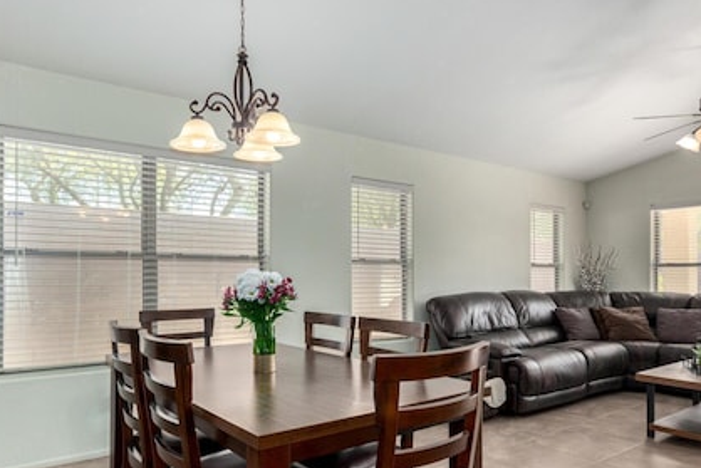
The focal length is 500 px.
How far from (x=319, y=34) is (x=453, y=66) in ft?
3.78

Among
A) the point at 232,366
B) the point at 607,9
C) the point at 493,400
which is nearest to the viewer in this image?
the point at 232,366

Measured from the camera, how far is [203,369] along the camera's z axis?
2226 millimetres

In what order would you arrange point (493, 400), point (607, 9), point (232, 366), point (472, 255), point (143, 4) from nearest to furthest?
point (232, 366)
point (143, 4)
point (607, 9)
point (493, 400)
point (472, 255)

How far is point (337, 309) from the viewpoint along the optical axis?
452 cm

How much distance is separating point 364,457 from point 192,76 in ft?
8.90

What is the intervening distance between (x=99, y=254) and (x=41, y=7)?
1.52 metres

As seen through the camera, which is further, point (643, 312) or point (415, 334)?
point (643, 312)

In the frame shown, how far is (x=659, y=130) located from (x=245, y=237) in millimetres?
4681

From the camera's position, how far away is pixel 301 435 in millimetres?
1369

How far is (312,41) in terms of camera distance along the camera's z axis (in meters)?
3.30

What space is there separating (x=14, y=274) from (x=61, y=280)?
27cm

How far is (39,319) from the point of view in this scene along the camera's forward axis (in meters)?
3.16

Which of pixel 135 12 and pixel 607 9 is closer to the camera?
pixel 135 12

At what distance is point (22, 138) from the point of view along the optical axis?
3.15 m

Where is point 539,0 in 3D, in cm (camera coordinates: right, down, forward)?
(114, -140, 321)

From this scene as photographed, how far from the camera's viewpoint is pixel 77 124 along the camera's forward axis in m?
3.32

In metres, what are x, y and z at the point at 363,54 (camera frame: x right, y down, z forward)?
(0.08, -1.22, 3.56)

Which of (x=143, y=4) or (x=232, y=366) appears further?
(x=143, y=4)

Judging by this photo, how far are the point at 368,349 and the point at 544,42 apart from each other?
8.35ft

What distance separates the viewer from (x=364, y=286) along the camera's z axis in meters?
4.83

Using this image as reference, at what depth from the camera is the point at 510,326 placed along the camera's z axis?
214 inches

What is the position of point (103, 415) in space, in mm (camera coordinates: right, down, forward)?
(-1685, 1234, 3272)
